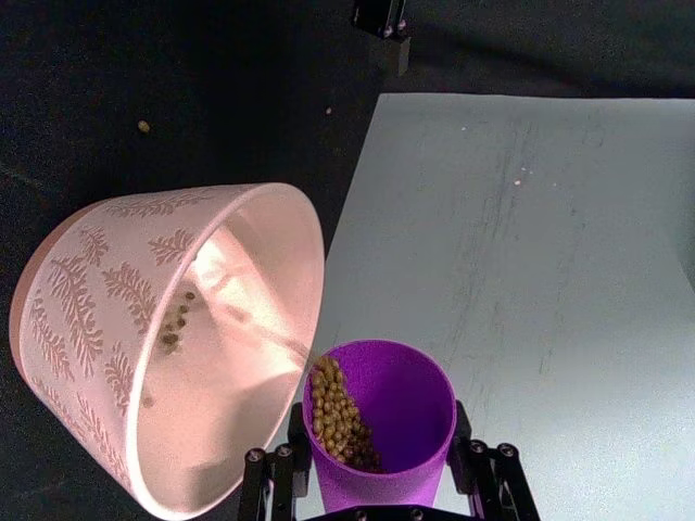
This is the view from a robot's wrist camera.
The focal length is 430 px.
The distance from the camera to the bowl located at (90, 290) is 13.3cm.
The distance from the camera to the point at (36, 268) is 15.3cm.
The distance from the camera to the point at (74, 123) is 16.3cm.
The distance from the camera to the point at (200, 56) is 21.6cm.
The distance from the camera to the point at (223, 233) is 21.6cm.
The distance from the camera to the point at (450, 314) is 70.2cm.
